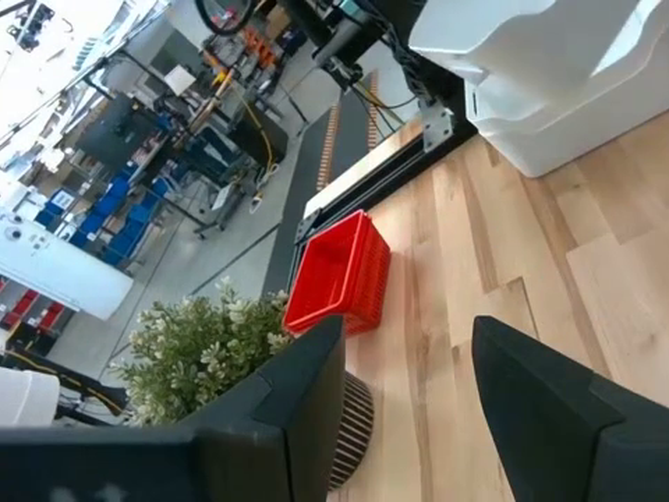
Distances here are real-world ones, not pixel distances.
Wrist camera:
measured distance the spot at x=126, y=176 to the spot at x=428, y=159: 4.67m
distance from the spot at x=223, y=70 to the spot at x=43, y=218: 2.40m
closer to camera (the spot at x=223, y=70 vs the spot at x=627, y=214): the spot at x=627, y=214
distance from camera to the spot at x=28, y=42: 4.58m
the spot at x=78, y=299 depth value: 4.98m
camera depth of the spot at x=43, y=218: 4.86m
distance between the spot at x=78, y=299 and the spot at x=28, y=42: 2.57m
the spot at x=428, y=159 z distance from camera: 0.68m
